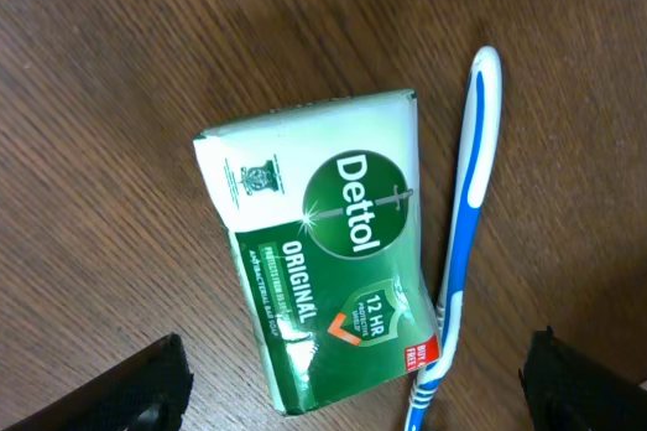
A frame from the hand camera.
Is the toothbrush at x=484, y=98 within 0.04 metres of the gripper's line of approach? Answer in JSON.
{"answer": false}
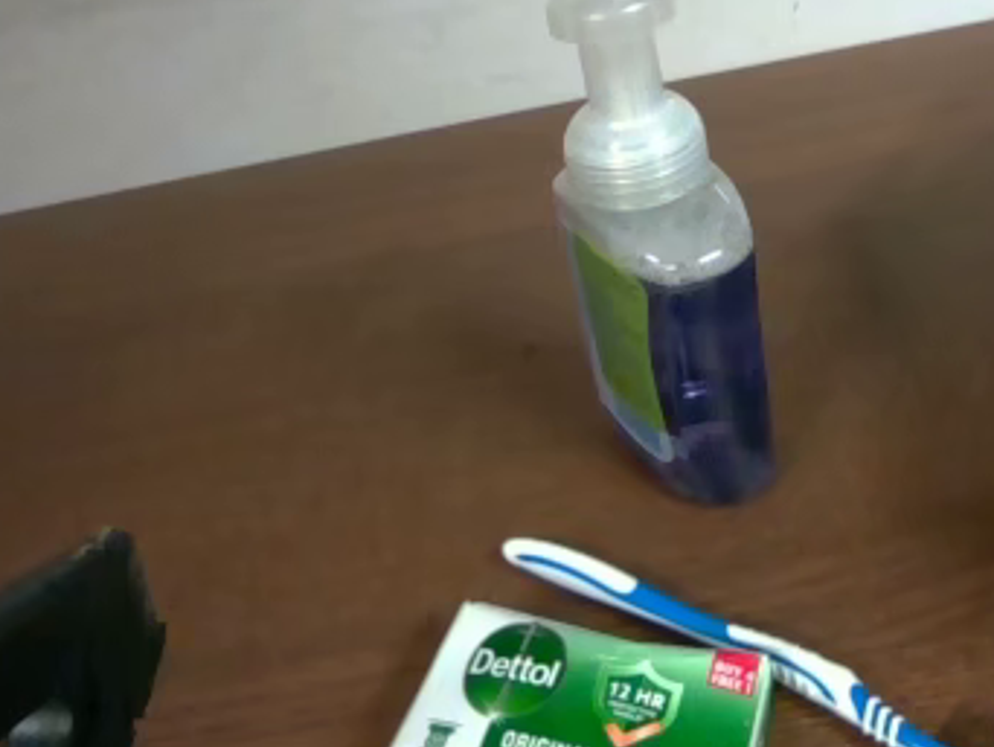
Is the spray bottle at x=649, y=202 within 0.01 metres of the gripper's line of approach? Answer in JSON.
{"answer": false}
